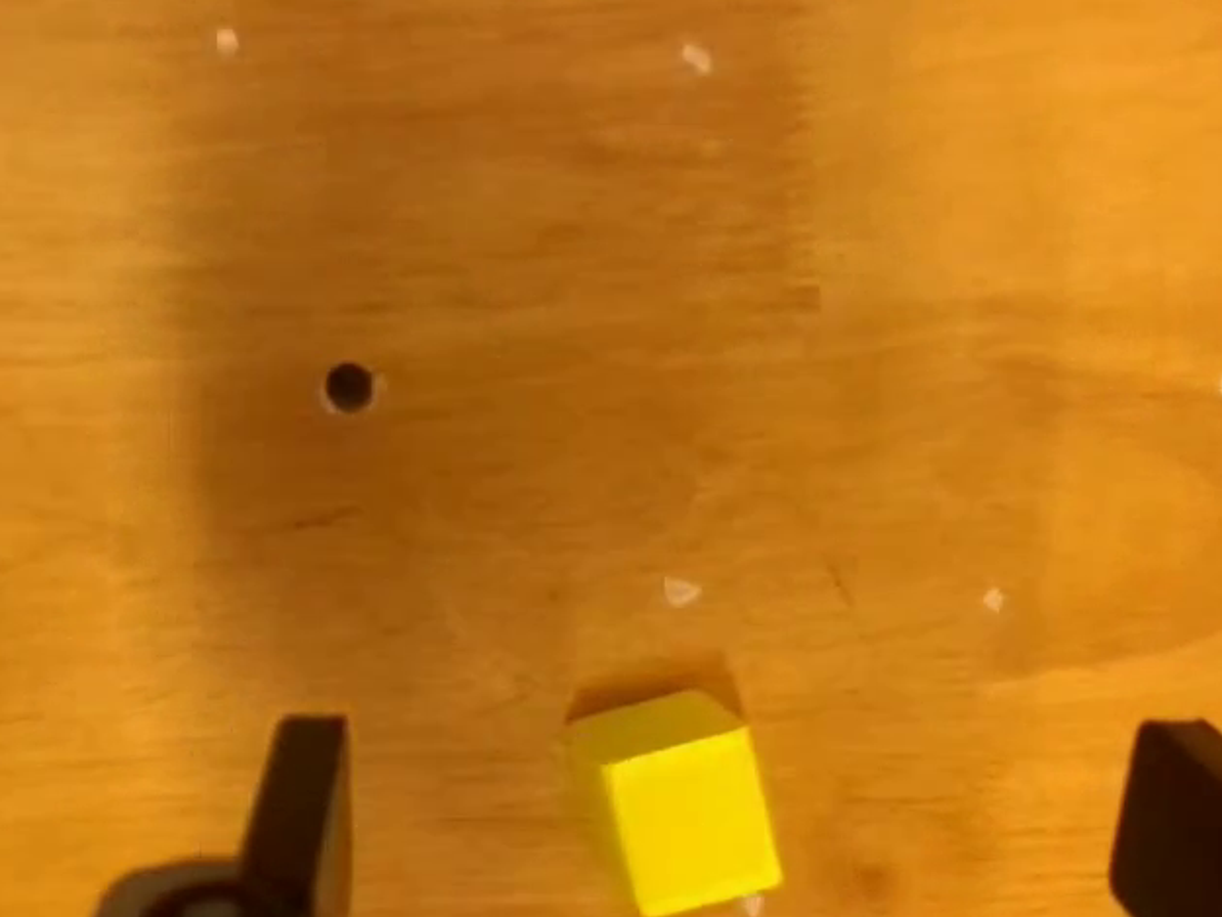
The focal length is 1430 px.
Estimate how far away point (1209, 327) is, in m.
0.276
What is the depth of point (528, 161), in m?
0.267
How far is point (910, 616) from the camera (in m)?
0.290
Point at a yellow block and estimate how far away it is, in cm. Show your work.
Pixel: (661, 755)
Opposite edges: (647, 703), (698, 905)
Apparent span = √((698 - 647)² + (905 - 703)²) = 208 px
Real span ≈ 4.1 cm
Depth = focal length · real span / apparent span = 1430 · 4.1 / 208 = 28.2 cm
